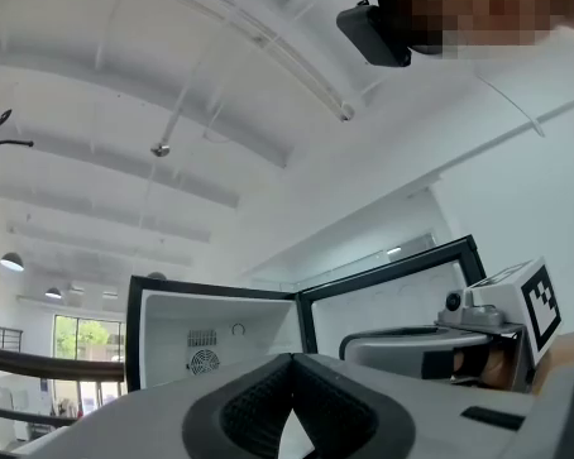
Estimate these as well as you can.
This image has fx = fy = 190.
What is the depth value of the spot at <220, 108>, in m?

approximately 2.295m

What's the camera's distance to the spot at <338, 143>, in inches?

approximately 115.9in

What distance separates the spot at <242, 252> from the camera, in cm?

approximately 414.4cm

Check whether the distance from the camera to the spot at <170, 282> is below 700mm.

yes

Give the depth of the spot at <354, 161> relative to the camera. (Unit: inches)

approximately 107.1in

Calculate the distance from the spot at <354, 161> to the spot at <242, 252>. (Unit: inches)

approximately 113.0in

